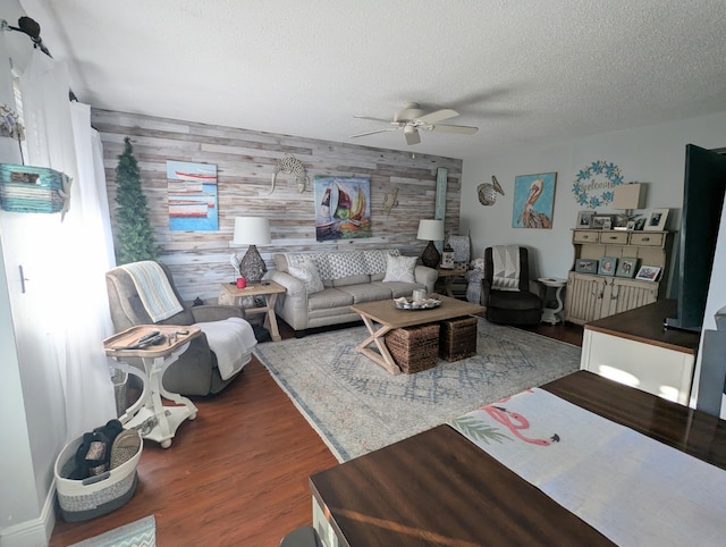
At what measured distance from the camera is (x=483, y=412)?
3.04 feet

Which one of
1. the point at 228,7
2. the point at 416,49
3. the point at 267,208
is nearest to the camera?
the point at 228,7

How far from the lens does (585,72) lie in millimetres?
2352

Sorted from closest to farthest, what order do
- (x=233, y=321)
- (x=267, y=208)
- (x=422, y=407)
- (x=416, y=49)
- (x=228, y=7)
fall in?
(x=228, y=7) → (x=416, y=49) → (x=422, y=407) → (x=233, y=321) → (x=267, y=208)

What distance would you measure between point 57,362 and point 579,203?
16.9 ft

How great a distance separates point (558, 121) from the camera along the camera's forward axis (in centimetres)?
356

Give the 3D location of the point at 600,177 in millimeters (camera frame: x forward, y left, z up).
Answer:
(4094, -2833, 1143)

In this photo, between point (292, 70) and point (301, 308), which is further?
point (301, 308)

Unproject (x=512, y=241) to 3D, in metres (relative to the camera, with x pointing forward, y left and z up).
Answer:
(5.18, -2.25, 0.49)

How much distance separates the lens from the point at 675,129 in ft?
11.5

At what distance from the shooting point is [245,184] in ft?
13.7

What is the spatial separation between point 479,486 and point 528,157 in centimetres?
510

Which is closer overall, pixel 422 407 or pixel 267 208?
pixel 422 407

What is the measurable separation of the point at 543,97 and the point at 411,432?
9.24 feet

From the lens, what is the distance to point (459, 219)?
6.11 m

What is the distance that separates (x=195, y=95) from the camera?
2.97 metres

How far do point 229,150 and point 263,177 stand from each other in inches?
18.9

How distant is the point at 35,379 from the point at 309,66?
2.31m

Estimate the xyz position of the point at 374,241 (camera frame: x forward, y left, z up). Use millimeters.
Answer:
(5281, -183, 497)

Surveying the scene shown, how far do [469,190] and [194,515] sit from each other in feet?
18.3

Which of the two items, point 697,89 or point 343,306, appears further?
point 343,306

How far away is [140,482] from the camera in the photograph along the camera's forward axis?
1.80 m

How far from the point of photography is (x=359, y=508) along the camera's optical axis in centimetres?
62
